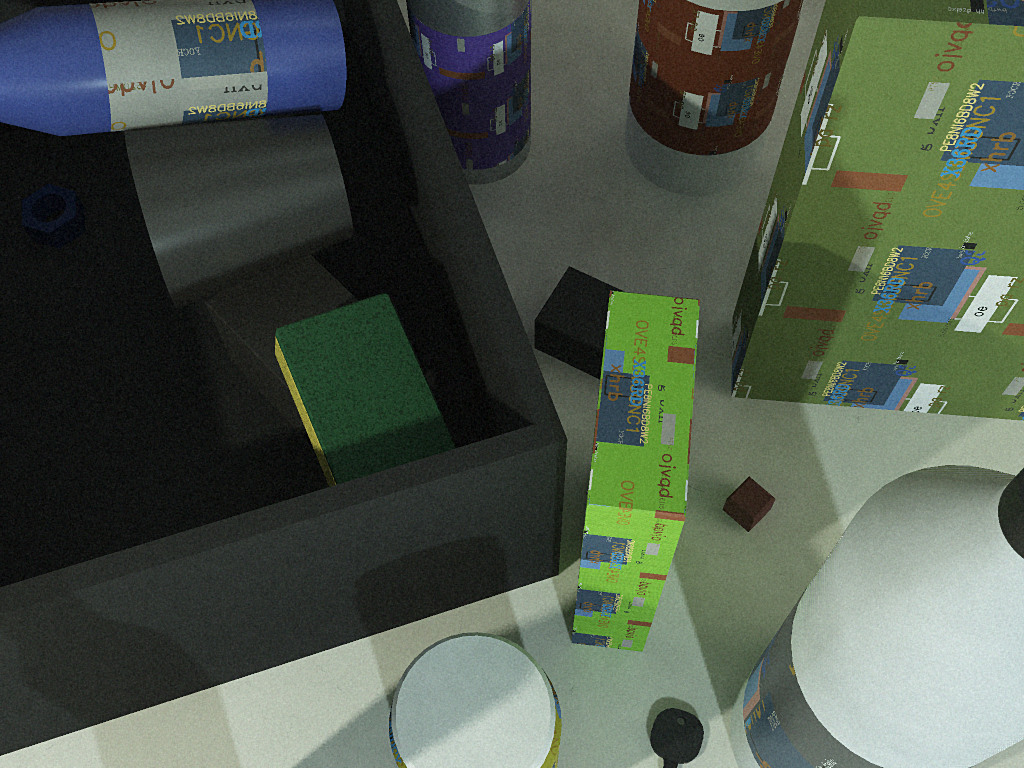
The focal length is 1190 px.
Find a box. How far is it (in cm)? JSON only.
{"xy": [636, 467], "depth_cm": 44.6}
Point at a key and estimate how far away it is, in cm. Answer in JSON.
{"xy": [676, 737], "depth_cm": 58.3}
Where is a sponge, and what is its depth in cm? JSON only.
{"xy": [360, 390], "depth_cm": 56.9}
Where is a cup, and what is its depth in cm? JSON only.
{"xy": [237, 198], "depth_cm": 56.9}
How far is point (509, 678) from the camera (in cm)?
48.1
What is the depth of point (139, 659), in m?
0.533
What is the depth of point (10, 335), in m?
0.694
